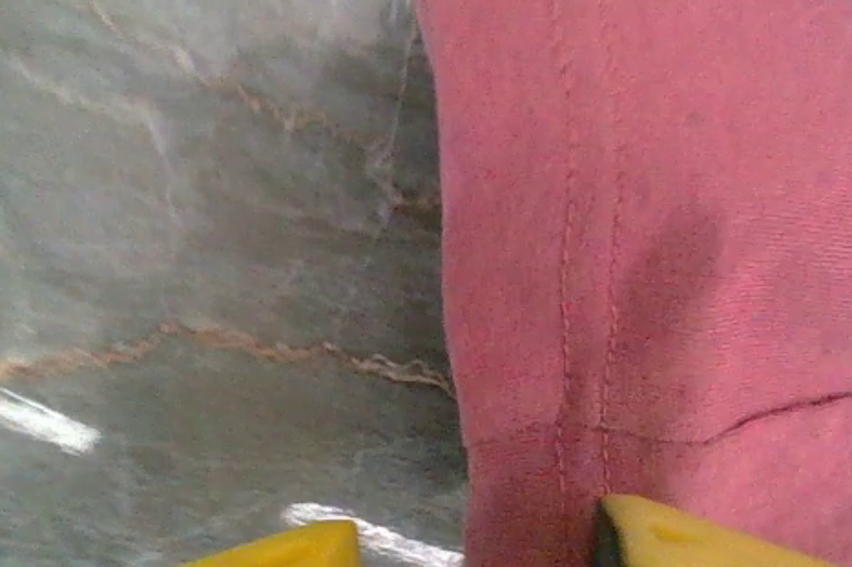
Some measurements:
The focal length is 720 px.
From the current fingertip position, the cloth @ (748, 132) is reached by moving 36 millimetres to the right, 47 millimetres up and 26 millimetres forward.
